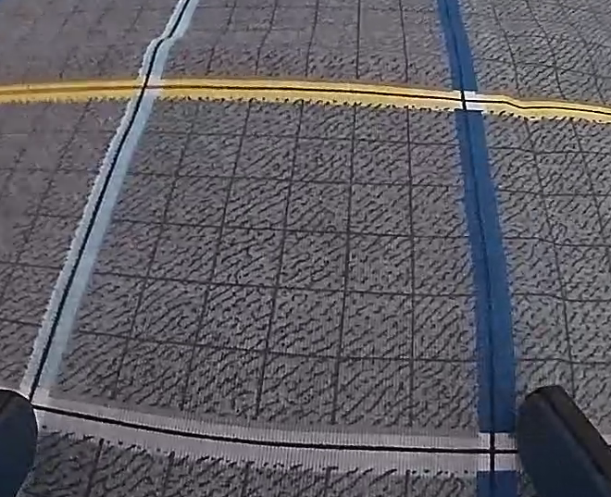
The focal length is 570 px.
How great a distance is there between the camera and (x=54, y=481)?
109 millimetres

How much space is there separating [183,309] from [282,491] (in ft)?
0.163

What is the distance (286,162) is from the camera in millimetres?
162

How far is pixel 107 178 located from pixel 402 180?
8.5 cm

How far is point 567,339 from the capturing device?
0.418ft

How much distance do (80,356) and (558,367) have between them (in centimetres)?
11.3

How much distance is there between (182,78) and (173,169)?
4.3 centimetres

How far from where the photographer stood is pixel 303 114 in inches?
6.83

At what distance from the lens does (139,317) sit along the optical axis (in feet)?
0.437

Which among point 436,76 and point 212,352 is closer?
point 212,352

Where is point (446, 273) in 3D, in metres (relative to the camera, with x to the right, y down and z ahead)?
(0.035, 0.006, 0.139)

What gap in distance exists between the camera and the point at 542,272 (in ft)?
0.453

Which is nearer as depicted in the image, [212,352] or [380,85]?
[212,352]

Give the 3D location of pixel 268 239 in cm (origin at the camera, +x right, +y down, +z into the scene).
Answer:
(-0.9, -0.2, 14.6)

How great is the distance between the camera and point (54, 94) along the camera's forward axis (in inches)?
7.22

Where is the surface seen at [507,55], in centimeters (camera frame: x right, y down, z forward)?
(7.5, -7.0, 19.1)

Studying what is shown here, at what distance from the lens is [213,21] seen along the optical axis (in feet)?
0.673

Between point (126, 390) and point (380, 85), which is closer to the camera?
point (126, 390)

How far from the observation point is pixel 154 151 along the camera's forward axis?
16.5 cm

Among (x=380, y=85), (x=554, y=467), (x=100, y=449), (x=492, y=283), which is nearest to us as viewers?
(x=554, y=467)

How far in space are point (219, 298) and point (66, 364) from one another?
0.134ft

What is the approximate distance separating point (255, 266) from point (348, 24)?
4.36 inches

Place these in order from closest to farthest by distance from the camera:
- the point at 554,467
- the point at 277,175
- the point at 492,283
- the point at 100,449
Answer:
the point at 554,467 < the point at 100,449 < the point at 492,283 < the point at 277,175
